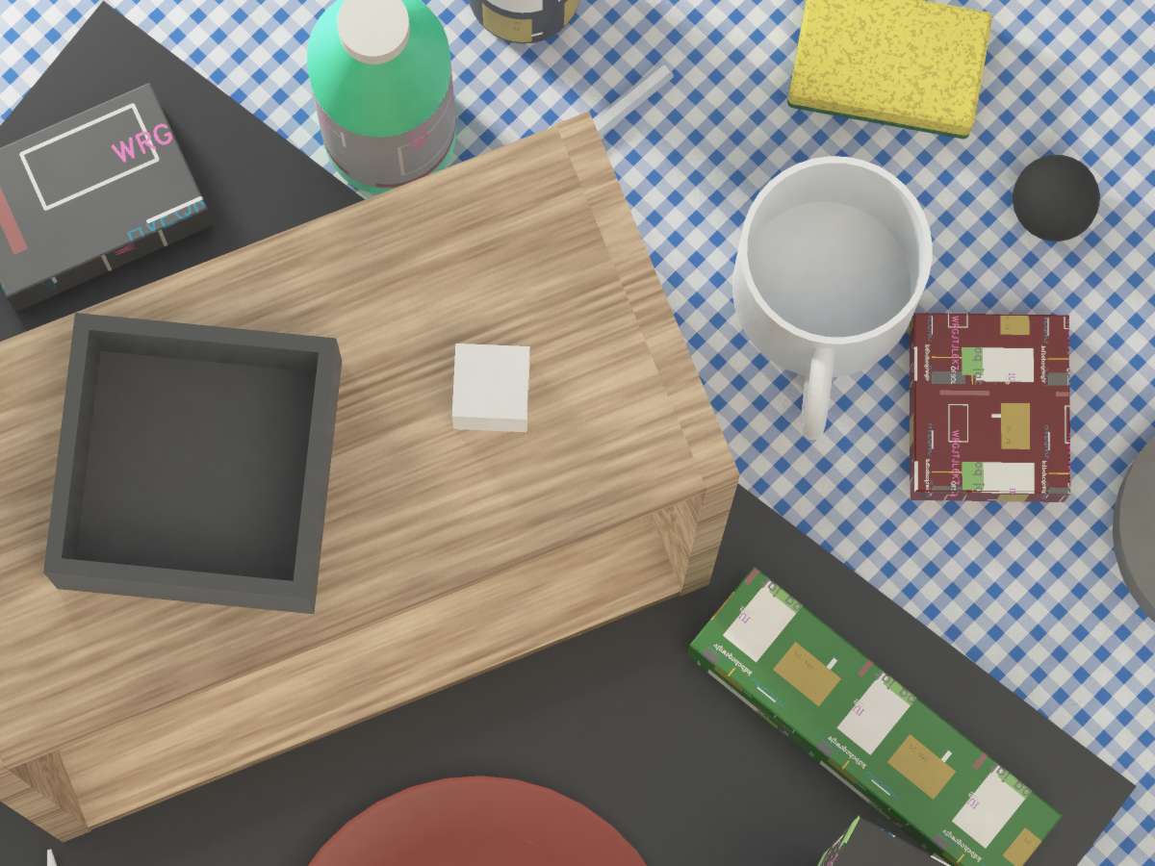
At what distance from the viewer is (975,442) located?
6.152 ft

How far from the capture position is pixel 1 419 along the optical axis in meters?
1.59

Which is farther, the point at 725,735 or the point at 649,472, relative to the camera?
the point at 725,735

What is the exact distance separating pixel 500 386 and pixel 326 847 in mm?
355

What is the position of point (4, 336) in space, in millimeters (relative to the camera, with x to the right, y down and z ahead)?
(-263, -44, 1904)

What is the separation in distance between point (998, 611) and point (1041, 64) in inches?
10.15

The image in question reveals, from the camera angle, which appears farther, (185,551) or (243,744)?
(243,744)

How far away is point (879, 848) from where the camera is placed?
65.12 inches

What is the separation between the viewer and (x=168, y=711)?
1.86 metres

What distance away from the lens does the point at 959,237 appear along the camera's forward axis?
1.92 meters

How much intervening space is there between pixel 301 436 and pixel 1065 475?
0.44 meters

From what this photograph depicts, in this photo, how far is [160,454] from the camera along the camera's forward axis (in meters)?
1.58

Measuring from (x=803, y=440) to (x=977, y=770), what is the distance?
0.579ft

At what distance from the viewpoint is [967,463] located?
1873 mm

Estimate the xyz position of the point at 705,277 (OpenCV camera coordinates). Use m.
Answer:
(0.059, -0.072, 1.913)

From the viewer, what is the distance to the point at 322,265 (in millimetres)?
1598

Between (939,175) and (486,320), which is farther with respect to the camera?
(939,175)
